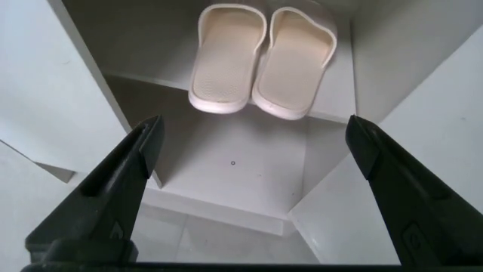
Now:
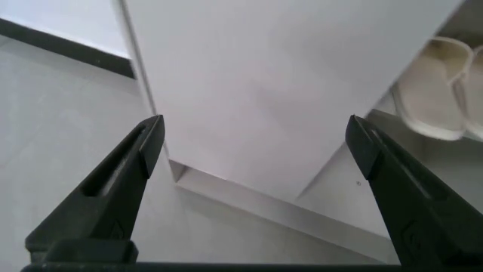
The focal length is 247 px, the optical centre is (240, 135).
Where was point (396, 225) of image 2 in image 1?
on the gripper
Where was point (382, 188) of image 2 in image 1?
on the gripper
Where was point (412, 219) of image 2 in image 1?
on the gripper
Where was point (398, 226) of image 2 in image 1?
on the gripper
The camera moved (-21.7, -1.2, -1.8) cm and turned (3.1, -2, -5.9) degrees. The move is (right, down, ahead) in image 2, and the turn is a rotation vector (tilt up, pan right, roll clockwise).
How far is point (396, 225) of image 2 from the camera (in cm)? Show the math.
Same point in image 1: it moves with the camera, so can't triangulate
Depth by eye ≈ 8.7 cm
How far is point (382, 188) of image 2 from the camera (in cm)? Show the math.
Same point in image 1: it moves with the camera, so can't triangulate
Depth by eye ≈ 9.7 cm
